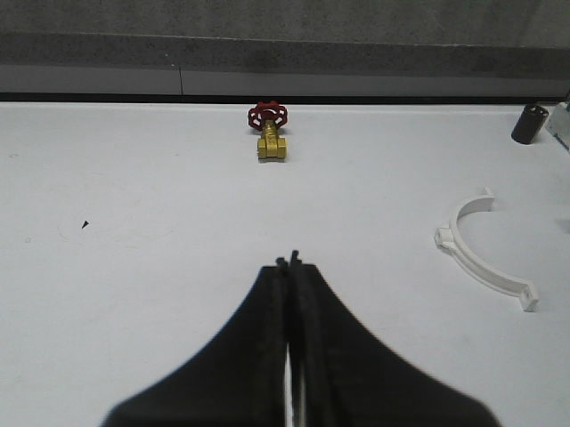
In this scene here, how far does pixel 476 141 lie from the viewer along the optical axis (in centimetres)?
60.2

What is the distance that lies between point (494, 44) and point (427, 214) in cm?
29.0

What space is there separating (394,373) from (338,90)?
598mm

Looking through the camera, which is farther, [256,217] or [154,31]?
[154,31]

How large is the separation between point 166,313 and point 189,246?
0.247 feet

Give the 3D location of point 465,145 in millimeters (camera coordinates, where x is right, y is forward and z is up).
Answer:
(243, 593, 65)

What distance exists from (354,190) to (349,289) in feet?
0.459

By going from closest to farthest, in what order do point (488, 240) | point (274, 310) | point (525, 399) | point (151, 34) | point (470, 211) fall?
point (274, 310) < point (525, 399) < point (488, 240) < point (470, 211) < point (151, 34)

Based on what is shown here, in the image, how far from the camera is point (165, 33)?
556 mm

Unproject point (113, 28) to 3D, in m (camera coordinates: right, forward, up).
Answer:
(-0.216, 0.552, 0.207)

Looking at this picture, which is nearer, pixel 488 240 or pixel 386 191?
pixel 488 240

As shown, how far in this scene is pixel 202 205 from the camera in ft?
1.554

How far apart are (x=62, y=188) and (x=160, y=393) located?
47.2 cm

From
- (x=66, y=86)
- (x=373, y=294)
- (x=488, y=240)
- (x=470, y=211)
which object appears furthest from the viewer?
(x=66, y=86)

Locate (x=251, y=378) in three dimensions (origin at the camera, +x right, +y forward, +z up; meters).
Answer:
(-0.005, 0.066, -0.028)

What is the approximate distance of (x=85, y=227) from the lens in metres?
0.437

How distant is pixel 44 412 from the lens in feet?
1.012

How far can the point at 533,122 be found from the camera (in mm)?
581

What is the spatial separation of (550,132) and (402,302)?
1.295ft

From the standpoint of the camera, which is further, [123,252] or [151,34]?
[151,34]

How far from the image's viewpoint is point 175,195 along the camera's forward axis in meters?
0.482

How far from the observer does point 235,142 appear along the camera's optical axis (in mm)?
561

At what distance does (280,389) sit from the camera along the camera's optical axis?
7.0cm
